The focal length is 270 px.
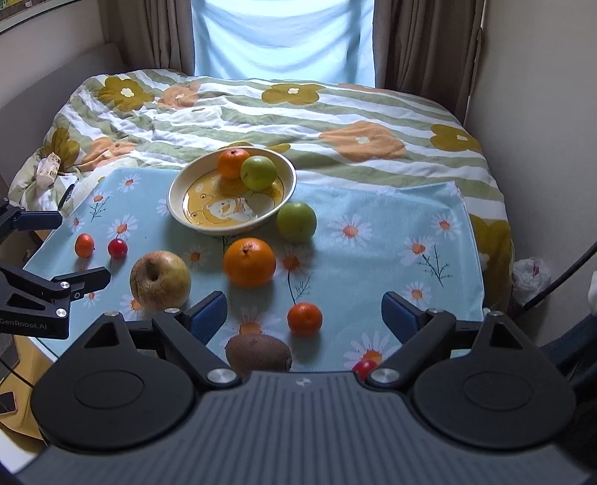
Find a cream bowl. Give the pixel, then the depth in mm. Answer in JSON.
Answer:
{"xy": [175, 209], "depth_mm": 377}

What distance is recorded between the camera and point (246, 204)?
414 mm

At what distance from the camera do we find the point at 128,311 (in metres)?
0.295

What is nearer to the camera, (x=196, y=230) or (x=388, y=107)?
(x=196, y=230)

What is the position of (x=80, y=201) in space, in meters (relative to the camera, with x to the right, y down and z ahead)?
(-0.733, -0.093, 0.704)

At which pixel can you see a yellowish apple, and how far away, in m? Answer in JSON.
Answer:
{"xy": [160, 281], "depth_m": 0.266}

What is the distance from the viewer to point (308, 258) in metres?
0.356

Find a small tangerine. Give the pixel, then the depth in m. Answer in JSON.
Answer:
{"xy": [305, 318], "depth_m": 0.272}

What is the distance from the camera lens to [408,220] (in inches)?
15.76

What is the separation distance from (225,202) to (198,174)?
0.089 metres

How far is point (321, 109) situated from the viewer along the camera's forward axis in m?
1.039

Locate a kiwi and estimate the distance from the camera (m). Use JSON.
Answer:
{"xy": [258, 354], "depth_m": 0.238}

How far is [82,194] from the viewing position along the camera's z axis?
2.337 feet

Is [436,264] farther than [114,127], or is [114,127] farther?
[114,127]

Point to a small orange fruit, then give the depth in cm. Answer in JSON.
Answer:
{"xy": [84, 245], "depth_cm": 33.6}

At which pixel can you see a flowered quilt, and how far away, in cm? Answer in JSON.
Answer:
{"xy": [298, 112], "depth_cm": 102.4}

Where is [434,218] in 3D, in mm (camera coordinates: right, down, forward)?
(208, -17, 401)

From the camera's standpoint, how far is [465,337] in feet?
0.261

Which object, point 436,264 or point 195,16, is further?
point 195,16

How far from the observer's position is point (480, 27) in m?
0.877

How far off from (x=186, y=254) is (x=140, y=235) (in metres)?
0.098

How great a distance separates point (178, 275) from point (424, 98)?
1.429 meters

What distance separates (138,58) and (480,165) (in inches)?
76.34
